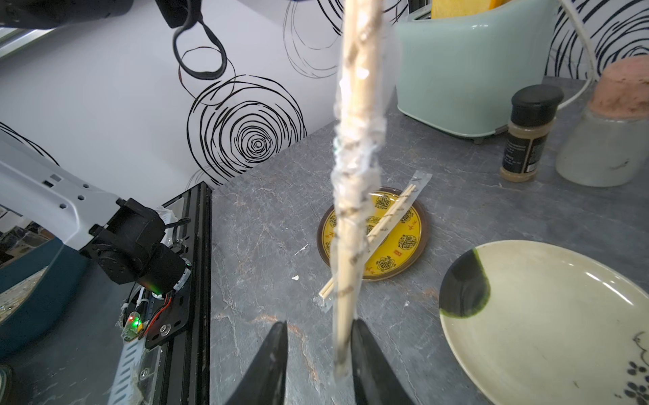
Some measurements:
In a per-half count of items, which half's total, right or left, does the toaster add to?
right
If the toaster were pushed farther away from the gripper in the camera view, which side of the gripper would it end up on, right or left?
right
